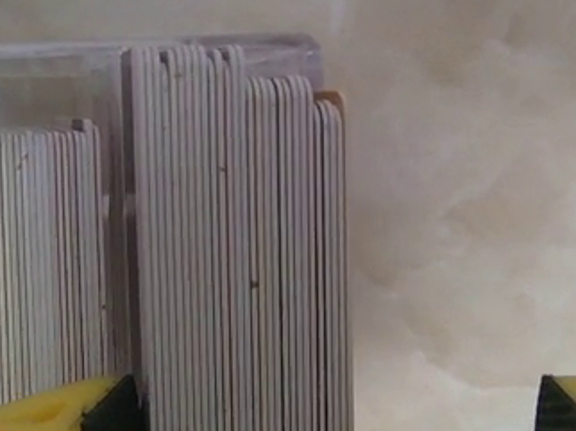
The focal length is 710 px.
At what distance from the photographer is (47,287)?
0.11 m

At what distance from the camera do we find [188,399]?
10.1cm

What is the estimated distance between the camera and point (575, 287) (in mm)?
166

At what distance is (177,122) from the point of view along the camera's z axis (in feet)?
0.32

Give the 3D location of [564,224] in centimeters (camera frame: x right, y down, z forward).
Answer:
(6.6, 0.2, 16.4)

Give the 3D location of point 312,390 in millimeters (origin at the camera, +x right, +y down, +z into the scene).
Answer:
(4, 24, 101)

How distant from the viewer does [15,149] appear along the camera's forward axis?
0.11m

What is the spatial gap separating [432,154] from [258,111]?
0.251 ft

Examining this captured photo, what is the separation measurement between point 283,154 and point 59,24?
0.09 metres

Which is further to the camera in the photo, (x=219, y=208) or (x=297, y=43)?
(x=297, y=43)

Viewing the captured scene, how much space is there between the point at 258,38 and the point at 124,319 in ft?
0.26

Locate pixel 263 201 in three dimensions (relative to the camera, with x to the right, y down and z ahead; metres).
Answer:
(-0.003, -0.002, 0.098)

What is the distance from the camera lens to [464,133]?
6.36 inches

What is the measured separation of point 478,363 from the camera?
0.557ft

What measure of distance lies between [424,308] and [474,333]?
14 mm

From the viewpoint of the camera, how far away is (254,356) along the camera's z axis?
0.10 m

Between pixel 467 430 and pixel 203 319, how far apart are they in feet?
0.32

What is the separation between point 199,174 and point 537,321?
0.10 meters

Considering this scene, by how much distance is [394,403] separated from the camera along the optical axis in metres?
0.17

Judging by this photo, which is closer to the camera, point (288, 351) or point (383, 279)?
point (288, 351)

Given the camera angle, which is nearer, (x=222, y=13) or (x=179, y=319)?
(x=179, y=319)
